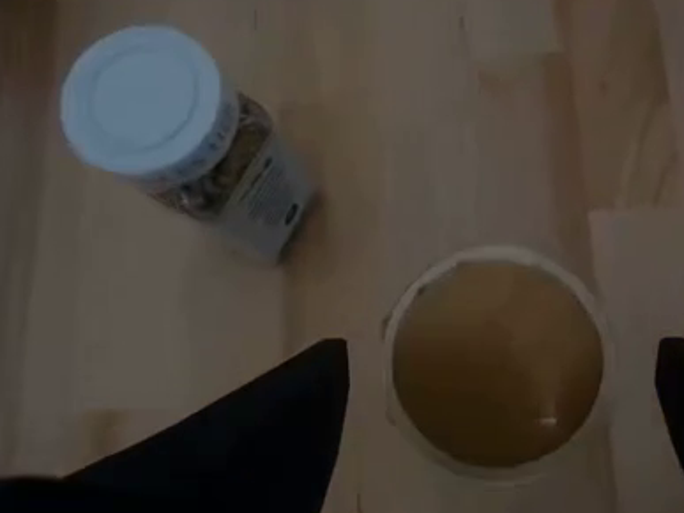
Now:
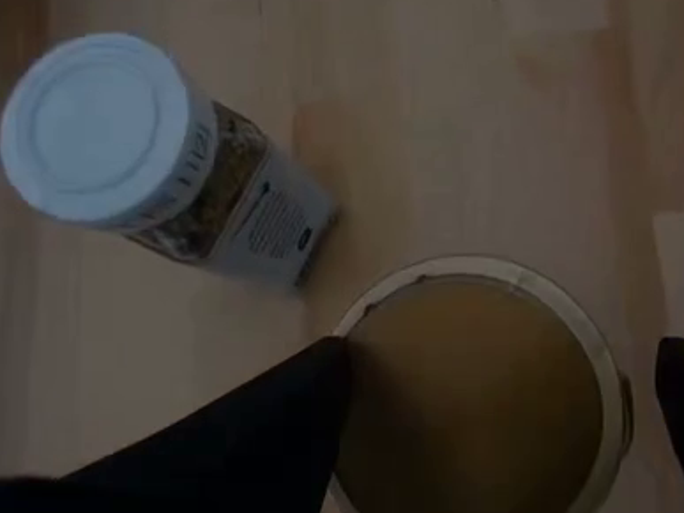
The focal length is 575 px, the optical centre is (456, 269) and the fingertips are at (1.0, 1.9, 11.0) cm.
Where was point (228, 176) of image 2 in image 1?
[242, 149]
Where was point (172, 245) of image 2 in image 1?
[191, 202]
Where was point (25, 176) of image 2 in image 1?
[81, 133]
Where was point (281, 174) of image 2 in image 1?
[279, 154]
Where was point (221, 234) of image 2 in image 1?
[231, 198]
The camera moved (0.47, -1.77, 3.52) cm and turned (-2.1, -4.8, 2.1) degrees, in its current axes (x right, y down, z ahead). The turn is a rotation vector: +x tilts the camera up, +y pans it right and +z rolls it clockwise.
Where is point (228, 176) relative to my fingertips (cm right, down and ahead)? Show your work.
Same point in image 1: (242, 149)
Lens distortion: small
Without the rotation = (242, 149) rotated by (2.1, 4.8, -2.1) degrees = (289, 137)
Disparity in x = 289 - 228 = 61 px
Pixels from centre = 289 - 456 = -167 px
Depth = (focal length * move right - pixels from centre * move ahead) / disparity = (575 * 0.47 - (-167) * 3.52) / 61 = (270.25 - (-587.84)) / 61 = 858.09 / 61 = 14.1 cm
Right of the camera = (x - centre x) * depth / focal length = (228 - 456) * 14.1 / 575 = -5.6 cm
Down from the camera = (y - centre y) * depth / focal length = (176 - 269) * 14.1 / 575 = -2.3 cm
From the fingertips = (right, down, depth) - fingertips = (-5.6, -2.3, 14.1) - (1.0, 1.9, 11.0) = (-6.6, -4.2, 3.1) cm
If I closed now, would that point be between the fingertips? no
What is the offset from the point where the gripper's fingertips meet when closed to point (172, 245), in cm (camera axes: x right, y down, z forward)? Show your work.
Same point in image 1: (191, 202)
Lens distortion: small
Without the rotation = (191, 202) rotated by (2.1, 4.8, -2.1) degrees = (244, 192)
Disparity in x = 244 - 172 = 72 px
Pixels from centre = 244 - 456 = -212 px
Depth = (focal length * move right - pixels from centre * move ahead) / disparity = (575 * 0.47 - (-212) * 3.52) / 72 = (270.25 - (-746.24)) / 72 = 1016.49 / 72 = 14.1 cm
Right of the camera = (x - centre x) * depth / focal length = (172 - 456) * 14.1 / 575 = -7.0 cm
Down from the camera = (y - centre y) * depth / focal length = (245 - 269) * 14.1 / 575 = -0.6 cm
From the fingertips = (right, down, depth) - fingertips = (-7.0, -0.6, 14.1) - (1.0, 1.9, 11.0) = (-8.0, -2.5, 3.1) cm
If I closed now, would that point be between the fingertips? no
